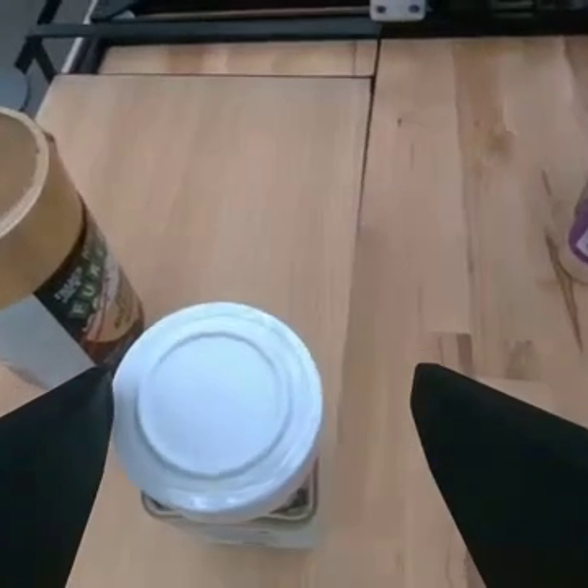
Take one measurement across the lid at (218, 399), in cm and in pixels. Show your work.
True span ≈ 4.4 cm
Endpoints: (218, 302), (218, 515)
Span in pixels = 515 − 302 = 213 px
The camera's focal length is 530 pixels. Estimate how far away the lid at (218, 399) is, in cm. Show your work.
Distance from the camera = focal length × true span ÷ span in pixels = 530 × 4.4 ÷ 213 = 10.9 cm
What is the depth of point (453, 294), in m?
0.385
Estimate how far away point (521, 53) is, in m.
0.491
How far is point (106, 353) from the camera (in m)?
0.195
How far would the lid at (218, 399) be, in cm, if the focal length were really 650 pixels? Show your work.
Distance from the camera = focal length × true span ÷ span in pixels = 650 × 4.4 ÷ 213 = 13.4 cm
